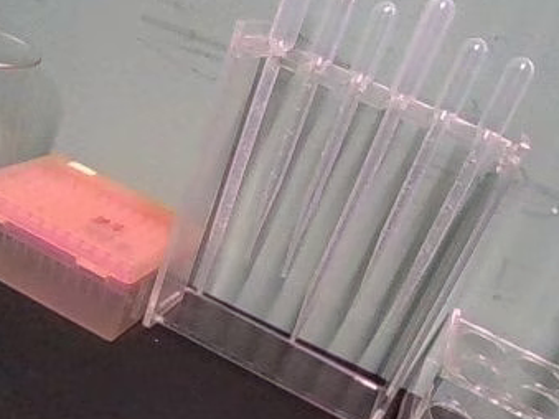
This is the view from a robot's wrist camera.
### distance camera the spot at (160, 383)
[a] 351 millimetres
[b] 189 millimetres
a

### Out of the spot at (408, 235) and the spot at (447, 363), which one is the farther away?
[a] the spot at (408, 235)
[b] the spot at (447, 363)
a

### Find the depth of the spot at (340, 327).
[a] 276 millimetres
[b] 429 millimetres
b

